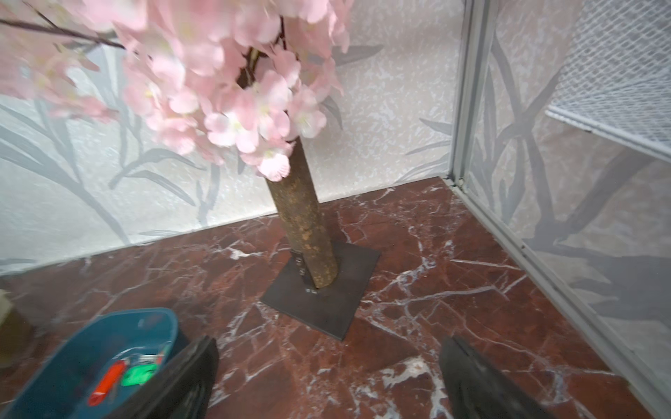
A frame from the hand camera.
**How far does the green tag near column 141, row 373 sit to either side of the jaws? Reply in plain English.**
Relative to the jaws, the side-to-side position of the green tag near column 141, row 373 is 25.6 centimeters to the left.

**If the hand keeps moving straight where it points, how far until the fingertips are level with the green tag near column 141, row 373? Reply in plain English.**
The along-axis distance from the fingertips to the green tag near column 141, row 373 works out to 12.9 centimeters.

**Estimate the vertical offset, in the end effector's frame, from the end-effector axis to the green tag near column 141, row 373. Reply in plain English.**
Aligning the fingers with the green tag near column 141, row 373, as seen in the wrist camera, takes a vertical move of 23.9 centimeters down.

